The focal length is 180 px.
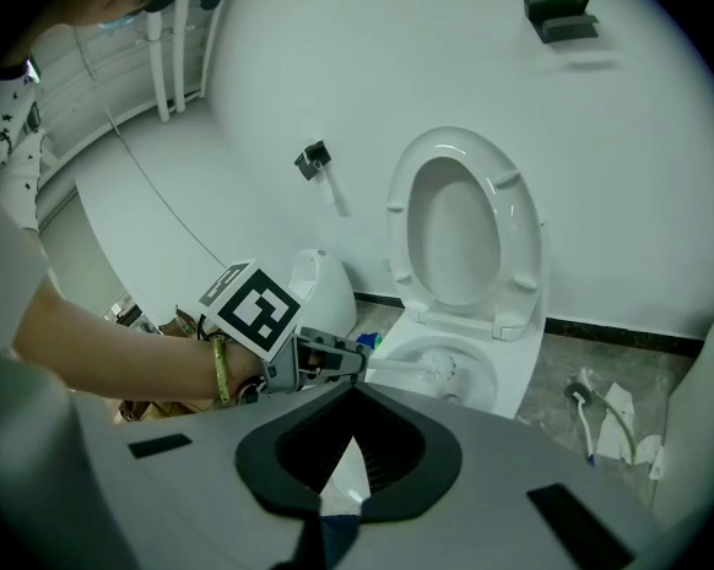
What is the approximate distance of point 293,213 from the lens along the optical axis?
1.434m

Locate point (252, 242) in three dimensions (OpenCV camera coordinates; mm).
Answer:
(-1042, -437, 1687)

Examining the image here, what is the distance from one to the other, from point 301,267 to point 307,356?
1.116m

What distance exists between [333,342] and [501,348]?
0.369m

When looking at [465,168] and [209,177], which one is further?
[209,177]

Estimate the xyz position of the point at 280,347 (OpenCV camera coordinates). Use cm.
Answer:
(-6.4, 5.2, 14.3)

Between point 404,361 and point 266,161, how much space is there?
1623 mm

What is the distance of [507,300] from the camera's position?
0.320 m

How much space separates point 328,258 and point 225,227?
1.220 m

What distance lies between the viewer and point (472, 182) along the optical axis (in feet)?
1.037

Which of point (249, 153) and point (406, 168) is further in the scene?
point (249, 153)

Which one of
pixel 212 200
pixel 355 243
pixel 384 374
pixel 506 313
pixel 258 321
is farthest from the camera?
pixel 212 200

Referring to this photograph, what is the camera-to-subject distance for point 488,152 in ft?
0.811

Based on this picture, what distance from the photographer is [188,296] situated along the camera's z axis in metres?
1.324

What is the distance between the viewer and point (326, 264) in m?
1.100

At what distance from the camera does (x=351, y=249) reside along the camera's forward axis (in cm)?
122.4

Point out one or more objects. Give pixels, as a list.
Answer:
- toilet brush handle (391, 365)

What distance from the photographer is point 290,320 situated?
15.4 cm
